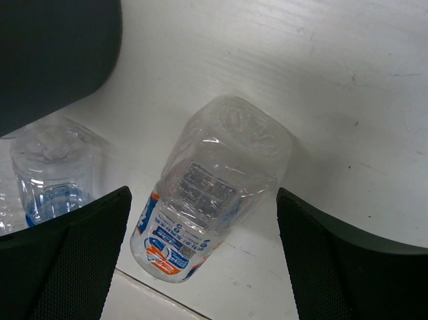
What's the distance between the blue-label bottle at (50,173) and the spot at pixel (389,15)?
Looks like 13.0 inches.
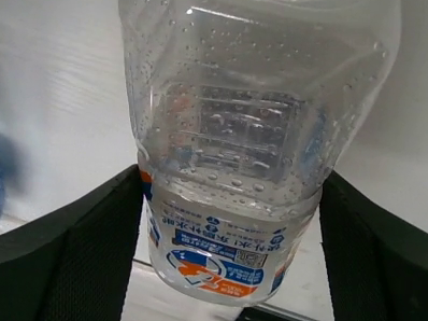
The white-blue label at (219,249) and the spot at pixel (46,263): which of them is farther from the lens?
It's the white-blue label at (219,249).
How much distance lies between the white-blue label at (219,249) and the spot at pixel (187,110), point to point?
My estimate is 1.9 inches.
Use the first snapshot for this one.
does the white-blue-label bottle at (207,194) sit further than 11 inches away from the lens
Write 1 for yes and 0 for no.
0
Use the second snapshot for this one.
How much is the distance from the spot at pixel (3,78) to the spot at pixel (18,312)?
They're about 7.1 inches apart.
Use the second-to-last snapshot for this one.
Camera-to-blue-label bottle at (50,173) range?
Its depth is about 11.5 inches.
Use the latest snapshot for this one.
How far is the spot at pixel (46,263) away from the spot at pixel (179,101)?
2.2 inches
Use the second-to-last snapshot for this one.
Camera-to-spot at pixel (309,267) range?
About 3.8 inches from the camera.
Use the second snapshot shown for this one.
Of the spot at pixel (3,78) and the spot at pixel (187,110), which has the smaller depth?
The spot at pixel (187,110) is closer to the camera.
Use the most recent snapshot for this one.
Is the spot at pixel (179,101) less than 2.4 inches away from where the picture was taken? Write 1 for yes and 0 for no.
0
